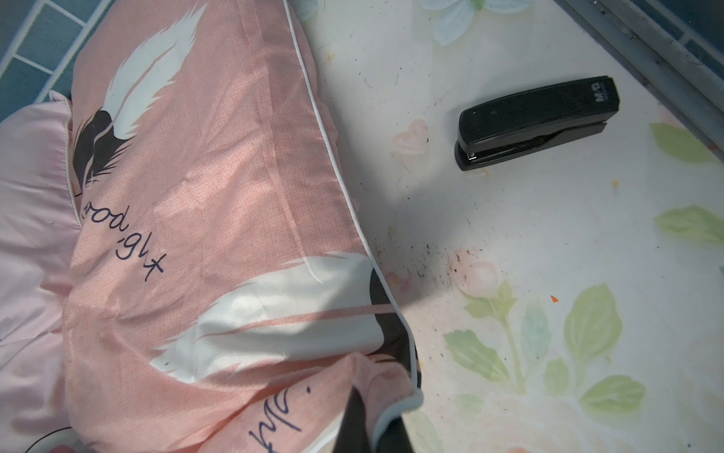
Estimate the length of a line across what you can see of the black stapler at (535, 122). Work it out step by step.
Physical span ≈ 4.8 cm
Endpoints: (526, 90), (543, 149)
Span in pixels = √((543 − 526)² + (149 − 90)²) = 61 px
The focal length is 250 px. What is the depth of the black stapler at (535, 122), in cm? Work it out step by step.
Depth = focal length × physical span ÷ span in pixels = 250 × 4.8 ÷ 61 = 19.7 cm
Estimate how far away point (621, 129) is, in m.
0.193
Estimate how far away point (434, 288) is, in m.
0.229
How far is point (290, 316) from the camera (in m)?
0.171
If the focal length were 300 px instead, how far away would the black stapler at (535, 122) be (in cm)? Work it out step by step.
Depth = focal length × physical span ÷ span in pixels = 300 × 4.8 ÷ 61 = 23.6 cm
